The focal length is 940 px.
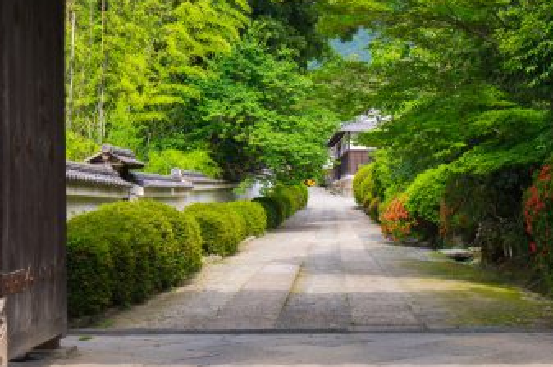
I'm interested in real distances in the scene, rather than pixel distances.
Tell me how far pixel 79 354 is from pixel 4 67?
2.35 metres

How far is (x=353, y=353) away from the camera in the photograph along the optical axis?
7.06 meters

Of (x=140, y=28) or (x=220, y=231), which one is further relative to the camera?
(x=140, y=28)

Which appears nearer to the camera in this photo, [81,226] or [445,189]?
[81,226]

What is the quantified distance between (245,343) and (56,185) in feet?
6.36

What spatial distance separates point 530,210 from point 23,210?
24.9 ft

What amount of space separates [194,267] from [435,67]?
6218 mm

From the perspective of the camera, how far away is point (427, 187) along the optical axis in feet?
52.1

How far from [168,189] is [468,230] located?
7233 mm

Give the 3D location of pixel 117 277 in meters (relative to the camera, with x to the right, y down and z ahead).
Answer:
(-2.00, 1.18, 12.14)

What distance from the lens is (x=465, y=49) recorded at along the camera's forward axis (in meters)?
13.8

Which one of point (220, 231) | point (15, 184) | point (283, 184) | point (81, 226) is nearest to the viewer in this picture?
point (15, 184)

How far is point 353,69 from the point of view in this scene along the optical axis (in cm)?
1631

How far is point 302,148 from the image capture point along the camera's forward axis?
3046 cm

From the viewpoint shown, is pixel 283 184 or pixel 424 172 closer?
pixel 424 172

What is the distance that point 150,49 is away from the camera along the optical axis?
27.0 metres

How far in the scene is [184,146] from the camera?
29.6m

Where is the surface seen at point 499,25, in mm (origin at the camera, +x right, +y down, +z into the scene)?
(3274, -2317, 13504)

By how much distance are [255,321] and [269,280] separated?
17.3 feet

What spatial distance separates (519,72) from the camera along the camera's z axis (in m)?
13.2

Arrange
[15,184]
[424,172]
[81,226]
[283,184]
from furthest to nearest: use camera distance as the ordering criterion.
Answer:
[283,184] > [424,172] > [81,226] > [15,184]

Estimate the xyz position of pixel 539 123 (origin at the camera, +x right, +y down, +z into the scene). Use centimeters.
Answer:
(352, -80, 1240)

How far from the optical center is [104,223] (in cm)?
1247
